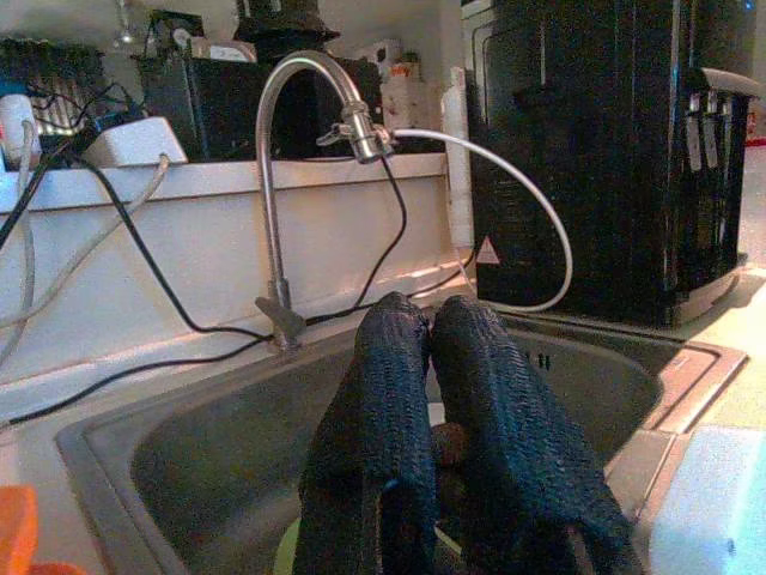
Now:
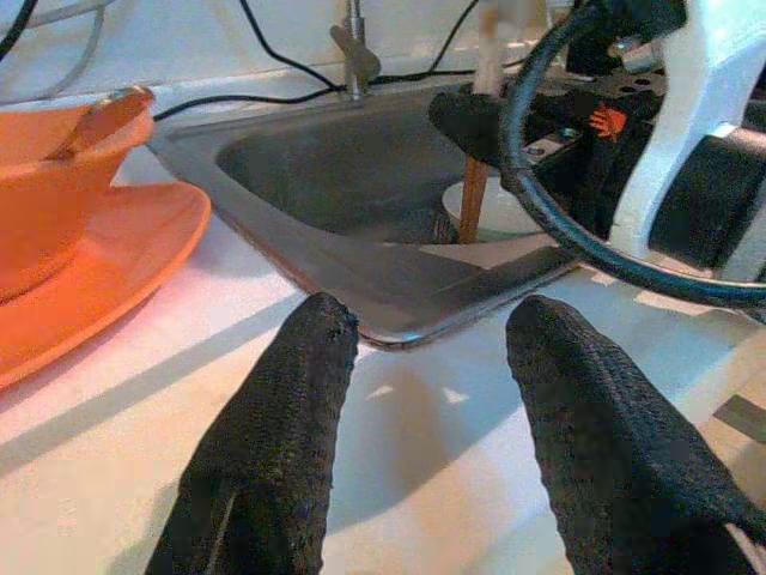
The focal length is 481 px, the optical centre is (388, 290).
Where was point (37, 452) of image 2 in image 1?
out of view
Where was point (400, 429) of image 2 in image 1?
out of view
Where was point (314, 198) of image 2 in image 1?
[242, 460]
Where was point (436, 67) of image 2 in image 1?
[361, 302]
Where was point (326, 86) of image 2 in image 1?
[255, 339]
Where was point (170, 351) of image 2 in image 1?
out of view
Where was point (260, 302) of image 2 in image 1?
out of view
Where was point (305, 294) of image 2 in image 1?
out of view
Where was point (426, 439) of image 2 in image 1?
out of view
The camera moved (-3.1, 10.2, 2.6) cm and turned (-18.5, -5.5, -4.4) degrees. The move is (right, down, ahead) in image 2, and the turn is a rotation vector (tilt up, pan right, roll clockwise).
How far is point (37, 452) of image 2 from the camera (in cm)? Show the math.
Same point in image 1: out of view, so can't triangulate
Depth by eye ≈ 13.5 cm
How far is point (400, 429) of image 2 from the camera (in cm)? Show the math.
Same point in image 1: out of view, so can't triangulate
Depth by eye ≈ 14.1 cm
